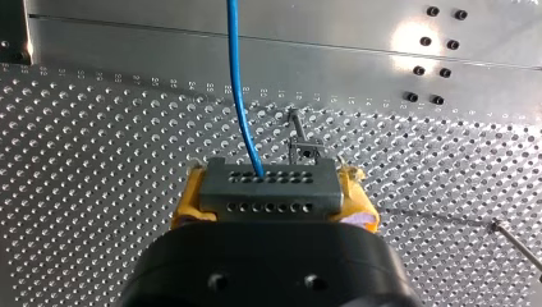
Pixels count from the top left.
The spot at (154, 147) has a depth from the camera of 45.1 cm.
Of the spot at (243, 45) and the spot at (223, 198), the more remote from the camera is the spot at (243, 45).
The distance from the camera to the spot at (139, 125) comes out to 44.1 cm.
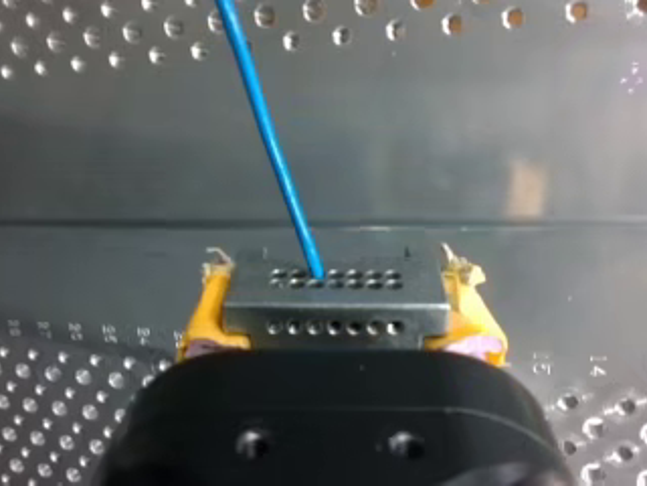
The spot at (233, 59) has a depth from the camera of 24.1 cm.
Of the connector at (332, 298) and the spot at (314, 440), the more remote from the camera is the connector at (332, 298).
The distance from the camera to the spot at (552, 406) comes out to 23.3 cm.
